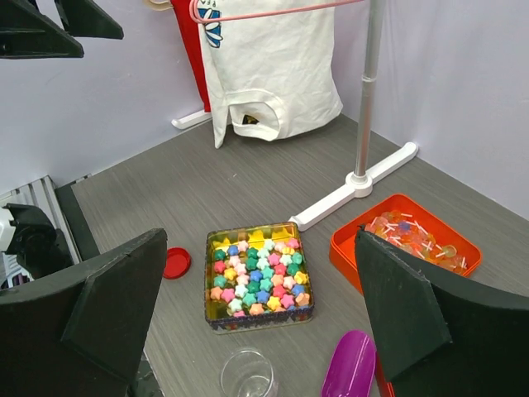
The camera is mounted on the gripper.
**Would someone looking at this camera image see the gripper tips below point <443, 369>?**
No.

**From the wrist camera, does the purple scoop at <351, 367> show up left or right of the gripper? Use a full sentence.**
Compared with the jaws, the purple scoop at <351, 367> is off to the right.

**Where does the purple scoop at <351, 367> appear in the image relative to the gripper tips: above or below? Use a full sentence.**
The purple scoop at <351, 367> appears below the gripper tips in the image.

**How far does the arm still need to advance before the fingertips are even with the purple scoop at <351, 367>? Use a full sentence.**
Along the gripper's pointing direction, the purple scoop at <351, 367> lies ahead of the fingertips by 1.0 in.

